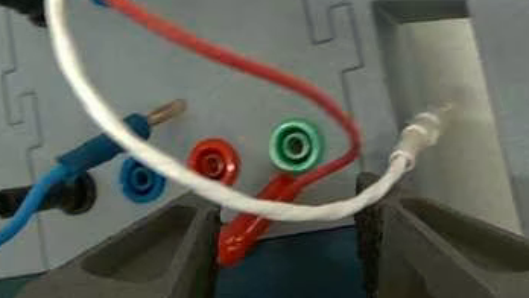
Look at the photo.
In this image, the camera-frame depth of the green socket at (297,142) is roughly 161 millimeters.
